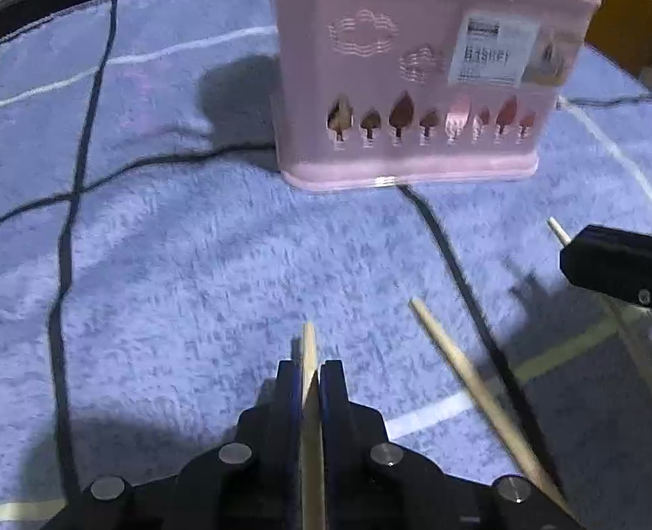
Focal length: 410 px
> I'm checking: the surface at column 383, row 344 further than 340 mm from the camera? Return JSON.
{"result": false}
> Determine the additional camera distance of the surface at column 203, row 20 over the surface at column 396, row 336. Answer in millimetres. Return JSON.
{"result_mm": 161}
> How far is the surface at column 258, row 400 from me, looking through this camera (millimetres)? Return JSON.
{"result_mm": 133}
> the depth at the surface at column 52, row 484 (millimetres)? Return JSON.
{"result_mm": 106}
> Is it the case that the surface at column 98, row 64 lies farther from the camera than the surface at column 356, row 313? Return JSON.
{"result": true}
